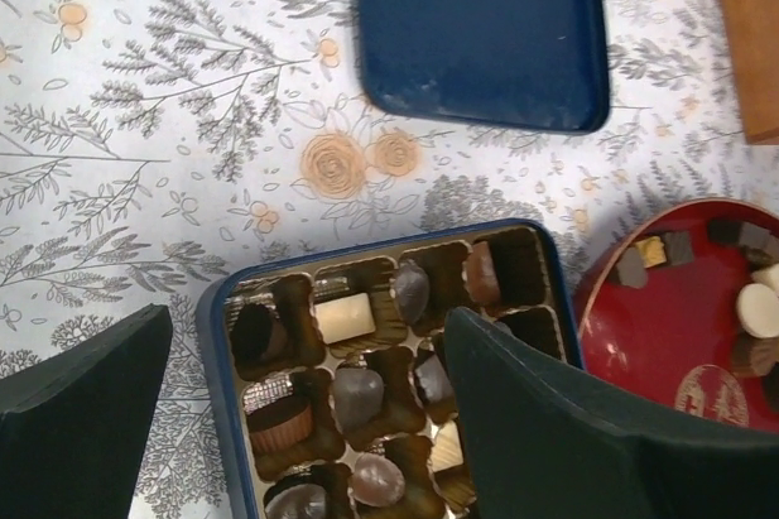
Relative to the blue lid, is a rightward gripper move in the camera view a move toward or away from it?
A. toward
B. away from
A.
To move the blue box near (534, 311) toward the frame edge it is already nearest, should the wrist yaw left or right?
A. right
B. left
B.
